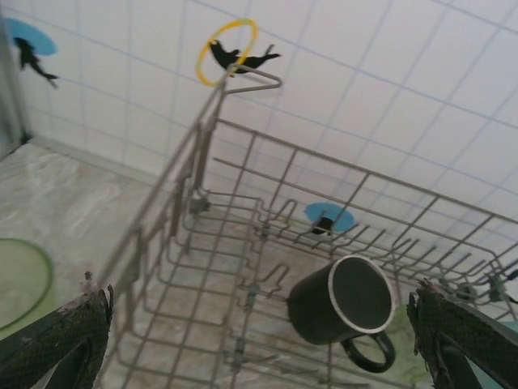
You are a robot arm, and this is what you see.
(1) Sweeping the black mug at (340, 300) closer to the green cup at (20, 279): fingers go on which side of the black mug at (340, 300), right or left, in the camera view?
Solution: Right
(2) Would sliding the green cup at (20, 279) a little rightward in the image bring it nearer to the black mug at (340, 300)?
Solution: Yes
